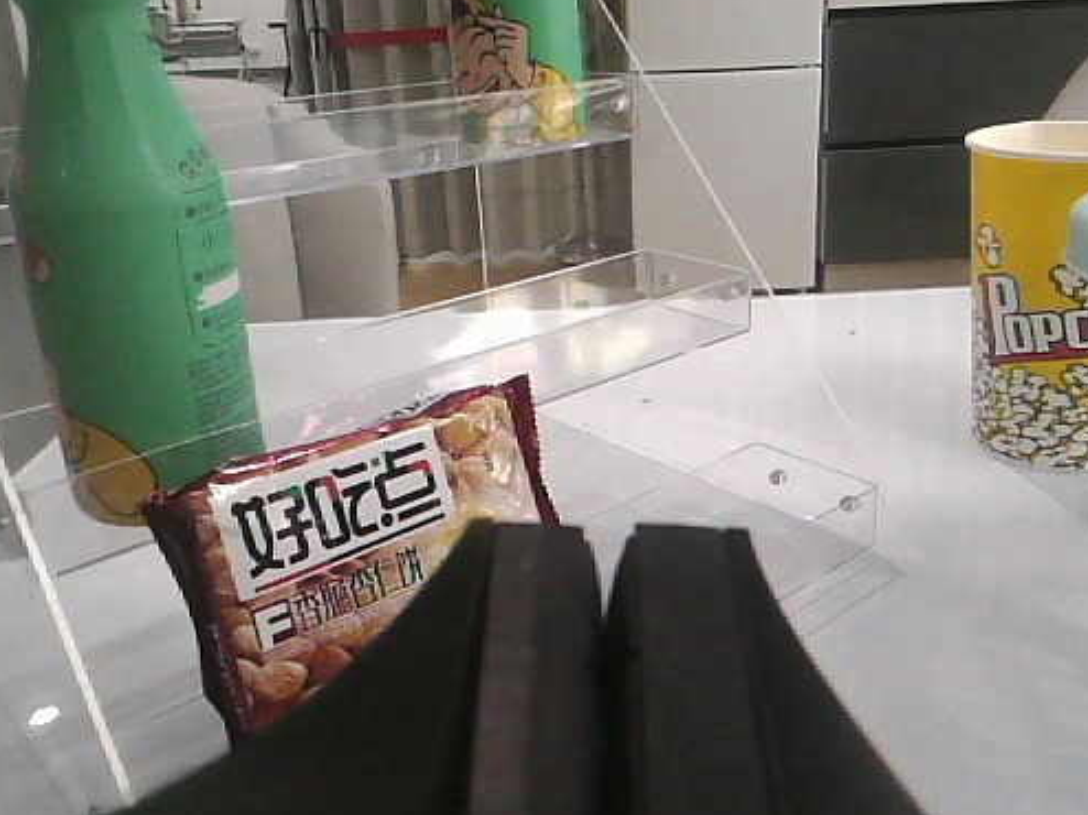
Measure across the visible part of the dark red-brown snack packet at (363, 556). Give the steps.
Real size ≈ 13.3 cm
Opposite edges: (192, 615), (547, 495)
Size in pixels = √((547 - 192)² + (615 - 495)²) = 375 px
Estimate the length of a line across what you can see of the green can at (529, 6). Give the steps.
Real size ≈ 6.3 cm
Opposite edges: (449, 13), (576, 2)
Size in pixels = √((576 - 449)² + (13 - 2)²) = 127 px
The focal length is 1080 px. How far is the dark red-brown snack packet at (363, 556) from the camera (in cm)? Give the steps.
Distance from the camera = focal length · real size / size in pixels = 1080 · 13.3 / 375 = 38.3 cm
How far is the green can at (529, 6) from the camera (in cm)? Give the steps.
Distance from the camera = focal length · real size / size in pixels = 1080 · 6.3 / 127 = 53.6 cm
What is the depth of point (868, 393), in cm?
72.9
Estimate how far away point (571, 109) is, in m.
0.542
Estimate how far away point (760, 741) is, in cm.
7.9
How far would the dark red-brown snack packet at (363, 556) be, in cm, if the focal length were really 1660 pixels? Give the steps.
Distance from the camera = focal length · real size / size in pixels = 1660 · 13.3 / 375 = 58.9 cm
